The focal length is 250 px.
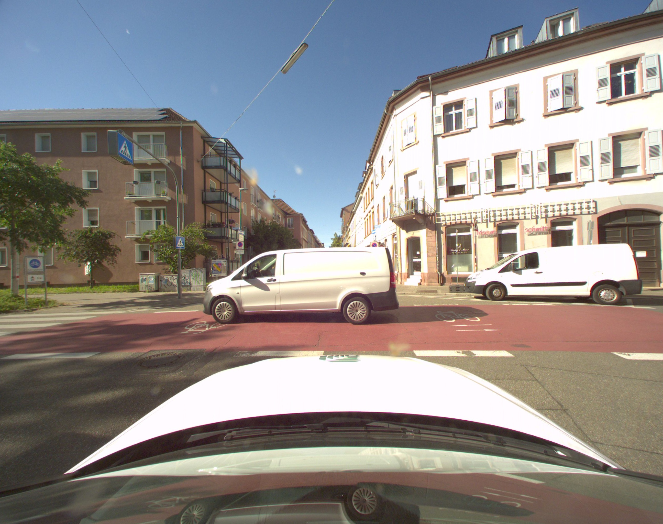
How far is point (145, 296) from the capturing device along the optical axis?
13.3m

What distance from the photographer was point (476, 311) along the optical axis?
6.88 meters

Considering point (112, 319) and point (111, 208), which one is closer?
point (112, 319)

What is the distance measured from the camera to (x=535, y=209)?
42.3 feet

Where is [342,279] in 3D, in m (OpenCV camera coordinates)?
(0.16, 0.46, 6.04)

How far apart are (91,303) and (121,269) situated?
356 inches

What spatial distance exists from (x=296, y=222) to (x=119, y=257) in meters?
37.7

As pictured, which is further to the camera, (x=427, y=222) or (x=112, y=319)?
(x=427, y=222)

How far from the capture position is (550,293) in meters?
8.49

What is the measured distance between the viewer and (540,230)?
1284cm

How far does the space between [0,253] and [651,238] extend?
40.7m

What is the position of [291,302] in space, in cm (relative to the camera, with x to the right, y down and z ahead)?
(-111, 105, 622)

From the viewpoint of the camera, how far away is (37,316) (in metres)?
8.59

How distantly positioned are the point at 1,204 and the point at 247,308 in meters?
11.7

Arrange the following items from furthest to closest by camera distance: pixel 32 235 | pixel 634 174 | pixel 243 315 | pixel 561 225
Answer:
pixel 561 225, pixel 634 174, pixel 32 235, pixel 243 315

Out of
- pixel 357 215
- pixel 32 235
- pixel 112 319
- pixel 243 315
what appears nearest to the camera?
pixel 243 315

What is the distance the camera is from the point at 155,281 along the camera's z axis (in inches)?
586

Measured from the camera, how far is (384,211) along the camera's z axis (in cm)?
2168

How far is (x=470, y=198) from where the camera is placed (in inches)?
552

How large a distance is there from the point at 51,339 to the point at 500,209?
58.0ft

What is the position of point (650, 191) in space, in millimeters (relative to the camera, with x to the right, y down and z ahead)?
(14341, -3091, 11321)

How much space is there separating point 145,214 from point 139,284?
17.7 ft

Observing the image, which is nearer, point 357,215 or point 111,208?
point 111,208
